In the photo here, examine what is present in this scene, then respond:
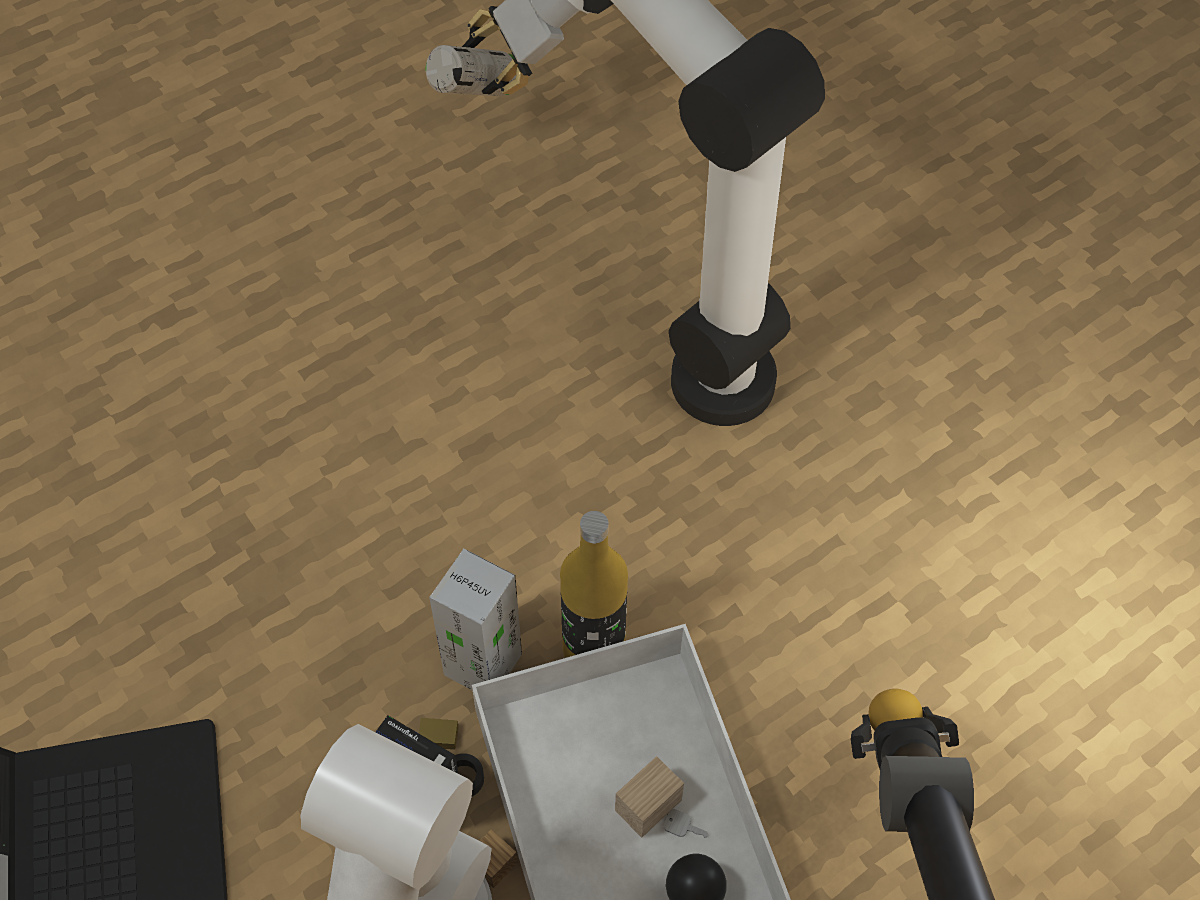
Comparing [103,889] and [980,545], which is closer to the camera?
[103,889]

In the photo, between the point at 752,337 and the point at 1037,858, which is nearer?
the point at 1037,858

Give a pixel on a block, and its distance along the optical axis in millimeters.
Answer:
(440, 731), 1841 millimeters

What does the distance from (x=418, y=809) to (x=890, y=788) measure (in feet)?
1.56

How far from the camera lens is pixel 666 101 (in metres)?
2.41

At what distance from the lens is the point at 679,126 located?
2.38 metres

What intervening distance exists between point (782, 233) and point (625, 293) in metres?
0.25

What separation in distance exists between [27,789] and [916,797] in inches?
39.53

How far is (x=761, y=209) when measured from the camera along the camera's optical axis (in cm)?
177.7

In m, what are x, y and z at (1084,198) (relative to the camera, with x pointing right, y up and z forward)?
(0.709, 0.368, 2.307)

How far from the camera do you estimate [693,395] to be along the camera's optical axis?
2.07 m

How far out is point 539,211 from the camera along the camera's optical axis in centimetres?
228.7

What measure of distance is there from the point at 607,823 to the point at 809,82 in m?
0.85

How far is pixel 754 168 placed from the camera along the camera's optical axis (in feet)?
5.63

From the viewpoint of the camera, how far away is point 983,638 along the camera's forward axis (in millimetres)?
1927

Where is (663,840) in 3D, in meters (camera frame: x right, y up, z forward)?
(0.072, -0.443, 1.787)

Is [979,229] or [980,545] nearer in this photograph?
[980,545]

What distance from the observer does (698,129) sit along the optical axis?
5.539ft
